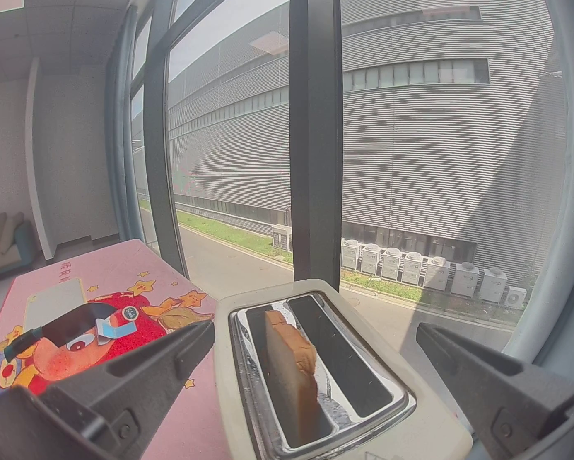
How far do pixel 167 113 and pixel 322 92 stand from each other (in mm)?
1395

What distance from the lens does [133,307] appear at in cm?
43.9

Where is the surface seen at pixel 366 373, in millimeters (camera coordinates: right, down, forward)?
(50, 98, 123)

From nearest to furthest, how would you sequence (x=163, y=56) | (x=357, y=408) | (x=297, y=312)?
(x=357, y=408)
(x=297, y=312)
(x=163, y=56)

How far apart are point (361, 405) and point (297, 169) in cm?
51.2

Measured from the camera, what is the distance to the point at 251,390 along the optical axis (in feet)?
0.399

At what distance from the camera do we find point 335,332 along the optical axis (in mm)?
165

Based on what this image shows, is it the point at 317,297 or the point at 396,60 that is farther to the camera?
the point at 396,60

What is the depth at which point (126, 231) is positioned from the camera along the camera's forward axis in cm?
198.4

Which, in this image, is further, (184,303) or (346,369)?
(184,303)

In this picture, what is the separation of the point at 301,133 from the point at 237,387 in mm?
518

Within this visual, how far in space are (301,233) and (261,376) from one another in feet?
1.528

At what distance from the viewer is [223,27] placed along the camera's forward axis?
78.8 cm

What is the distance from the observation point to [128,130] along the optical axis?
1731mm

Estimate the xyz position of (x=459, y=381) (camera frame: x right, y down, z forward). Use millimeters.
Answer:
(65, 62, 58)

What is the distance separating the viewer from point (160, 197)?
148.6 cm

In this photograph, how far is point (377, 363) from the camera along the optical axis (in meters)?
0.129
